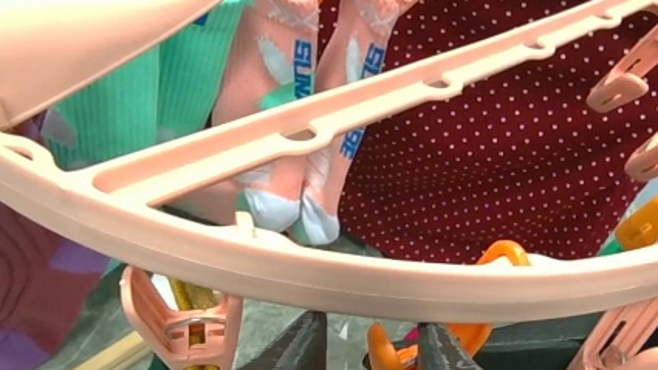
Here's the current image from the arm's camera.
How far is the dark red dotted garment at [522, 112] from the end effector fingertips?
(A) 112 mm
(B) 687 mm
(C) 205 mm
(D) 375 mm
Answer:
D
